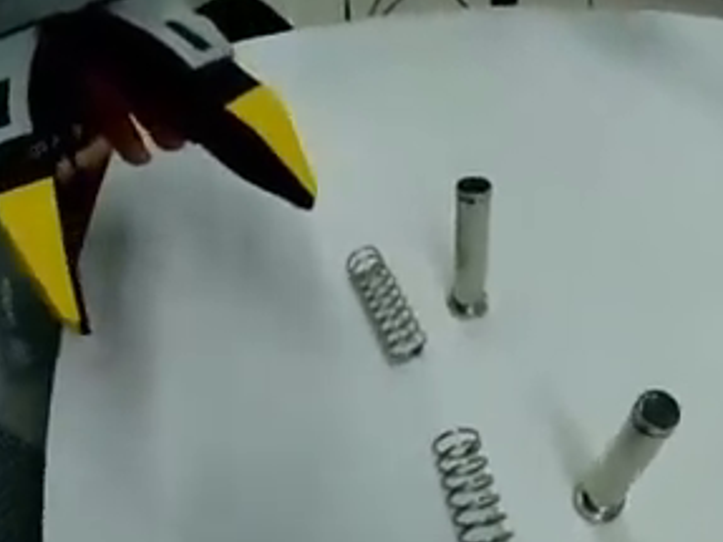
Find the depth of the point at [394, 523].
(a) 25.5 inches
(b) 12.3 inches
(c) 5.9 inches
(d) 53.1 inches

c

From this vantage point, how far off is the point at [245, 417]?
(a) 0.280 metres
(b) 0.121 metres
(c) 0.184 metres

c

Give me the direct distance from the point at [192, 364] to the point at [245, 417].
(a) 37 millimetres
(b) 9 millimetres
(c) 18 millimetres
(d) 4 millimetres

a

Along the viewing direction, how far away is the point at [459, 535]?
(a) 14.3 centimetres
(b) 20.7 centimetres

a

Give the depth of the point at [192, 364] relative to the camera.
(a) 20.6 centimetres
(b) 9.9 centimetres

a

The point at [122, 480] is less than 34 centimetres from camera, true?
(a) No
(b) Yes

b

